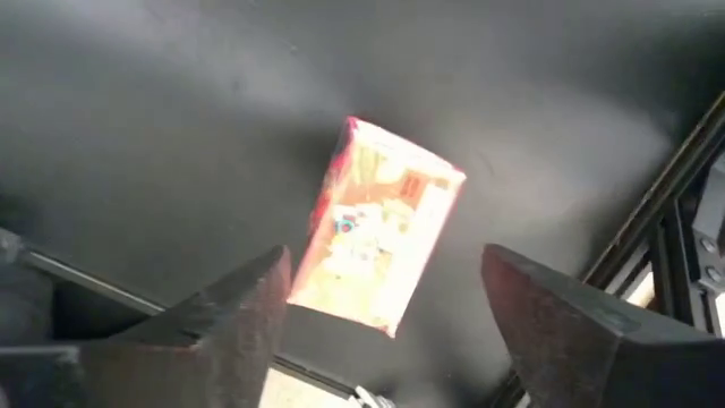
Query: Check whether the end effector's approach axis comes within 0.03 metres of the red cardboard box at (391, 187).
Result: Yes.
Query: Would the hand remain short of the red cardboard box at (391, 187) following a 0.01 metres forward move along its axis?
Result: Yes.
